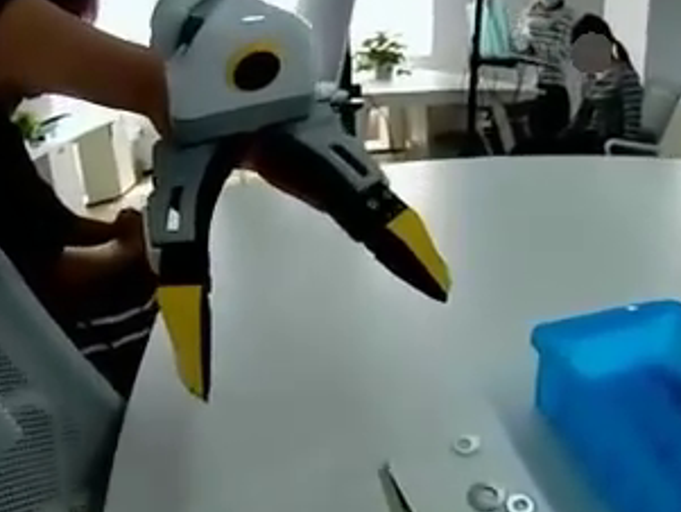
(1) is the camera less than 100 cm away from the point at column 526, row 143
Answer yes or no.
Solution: no
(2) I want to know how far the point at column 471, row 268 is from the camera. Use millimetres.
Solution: 442 mm
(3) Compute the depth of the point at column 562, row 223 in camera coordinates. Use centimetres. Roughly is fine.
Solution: 53 cm
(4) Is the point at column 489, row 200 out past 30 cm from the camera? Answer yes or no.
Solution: yes
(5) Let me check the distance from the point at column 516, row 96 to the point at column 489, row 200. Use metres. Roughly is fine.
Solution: 1.86 m
